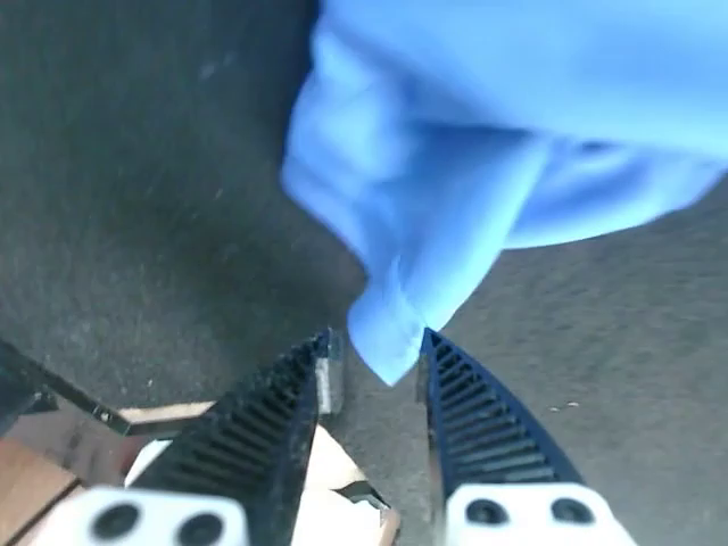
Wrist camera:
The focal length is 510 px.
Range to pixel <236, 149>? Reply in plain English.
Pixel <236, 149> lies at roughly 14.0 cm from the camera.
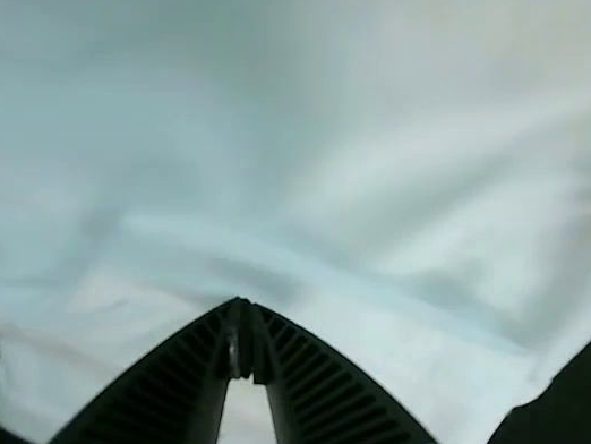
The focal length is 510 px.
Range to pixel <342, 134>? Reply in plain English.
Pixel <342, 134> lies at roughly 14.5 cm from the camera.
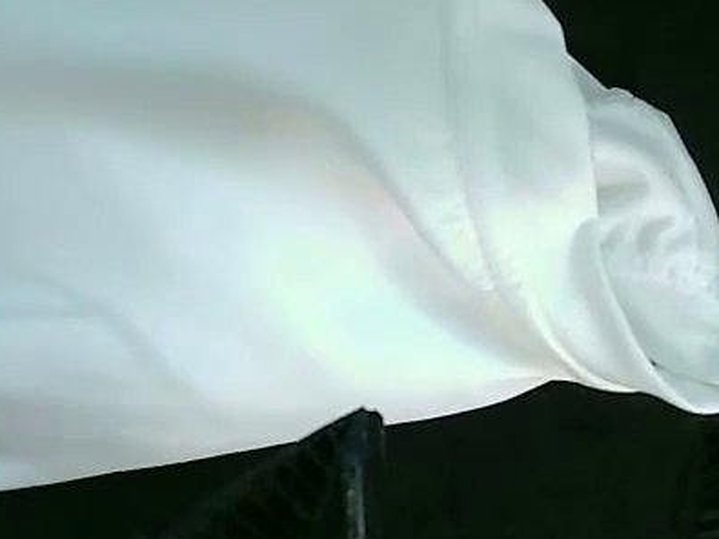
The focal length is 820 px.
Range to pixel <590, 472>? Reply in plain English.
Pixel <590, 472> lies at roughly 21.2 cm from the camera.
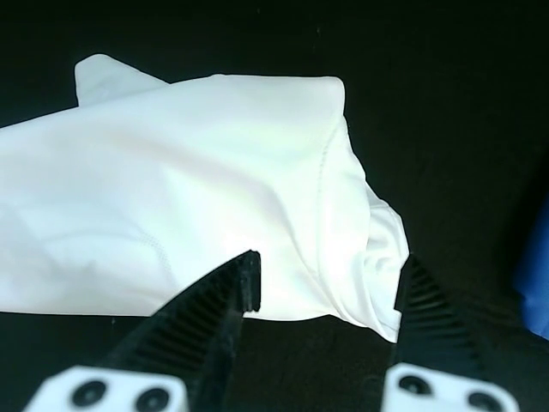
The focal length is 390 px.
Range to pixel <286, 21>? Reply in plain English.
Pixel <286, 21> lies at roughly 21.3 cm from the camera.
